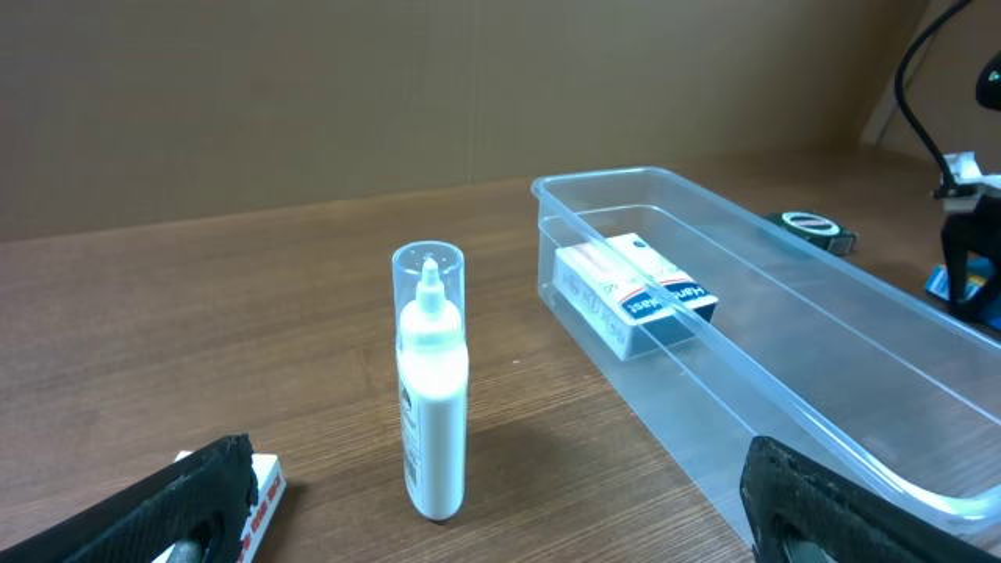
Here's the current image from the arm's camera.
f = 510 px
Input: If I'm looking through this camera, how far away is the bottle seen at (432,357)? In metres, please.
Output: ~0.21 m
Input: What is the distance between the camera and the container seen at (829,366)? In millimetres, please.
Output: ~327 mm
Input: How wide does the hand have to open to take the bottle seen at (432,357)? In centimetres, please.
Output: ~3 cm
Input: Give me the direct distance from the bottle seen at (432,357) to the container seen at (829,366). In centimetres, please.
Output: ~27 cm
